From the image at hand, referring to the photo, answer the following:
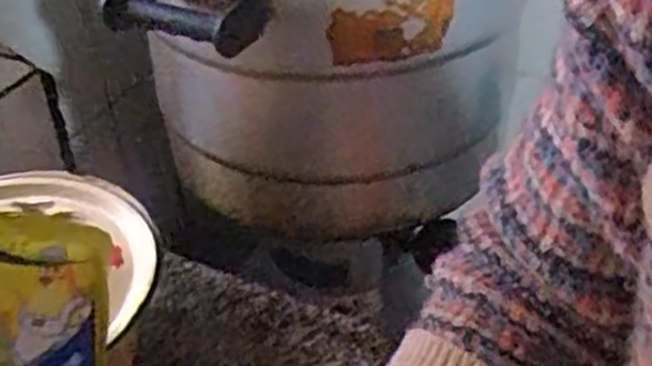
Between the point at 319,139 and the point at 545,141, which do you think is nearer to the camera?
the point at 545,141

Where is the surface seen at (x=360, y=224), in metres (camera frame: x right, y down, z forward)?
(0.031, 0.037, 0.755)

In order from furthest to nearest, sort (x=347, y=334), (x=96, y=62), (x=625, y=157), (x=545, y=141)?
(x=96, y=62) > (x=347, y=334) > (x=545, y=141) > (x=625, y=157)

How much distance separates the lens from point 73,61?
104.0cm

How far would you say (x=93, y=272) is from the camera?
534mm

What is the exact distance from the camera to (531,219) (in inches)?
12.66

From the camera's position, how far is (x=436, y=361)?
0.336 m

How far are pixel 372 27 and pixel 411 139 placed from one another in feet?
0.410

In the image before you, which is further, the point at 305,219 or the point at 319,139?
the point at 305,219

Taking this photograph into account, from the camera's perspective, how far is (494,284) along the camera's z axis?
33.9cm

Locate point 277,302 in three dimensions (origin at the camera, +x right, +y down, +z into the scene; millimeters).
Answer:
(-45, 111, 801)

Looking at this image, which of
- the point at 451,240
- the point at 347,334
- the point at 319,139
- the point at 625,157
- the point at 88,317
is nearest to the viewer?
the point at 625,157

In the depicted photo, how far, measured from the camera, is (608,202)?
28.1 cm

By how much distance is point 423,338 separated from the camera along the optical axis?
0.351 meters

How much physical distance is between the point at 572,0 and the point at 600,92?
0.032 meters

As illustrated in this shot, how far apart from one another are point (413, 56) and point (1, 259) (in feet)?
1.087

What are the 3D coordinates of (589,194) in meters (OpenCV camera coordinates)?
(0.092, 0.004, 0.288)

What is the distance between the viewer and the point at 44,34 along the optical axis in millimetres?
1000

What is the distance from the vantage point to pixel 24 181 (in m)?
0.755

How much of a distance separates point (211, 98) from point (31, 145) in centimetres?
27.9

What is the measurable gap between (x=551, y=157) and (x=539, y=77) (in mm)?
485

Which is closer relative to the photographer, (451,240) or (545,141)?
(545,141)

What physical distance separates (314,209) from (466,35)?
206mm
